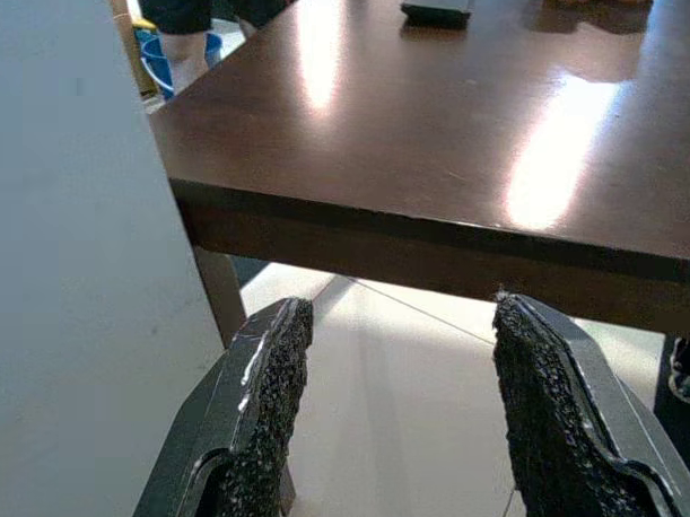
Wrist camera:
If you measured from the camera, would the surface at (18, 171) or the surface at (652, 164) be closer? surface at (18, 171)
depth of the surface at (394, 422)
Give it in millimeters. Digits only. 865
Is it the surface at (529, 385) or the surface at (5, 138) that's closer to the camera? surface at (529, 385)
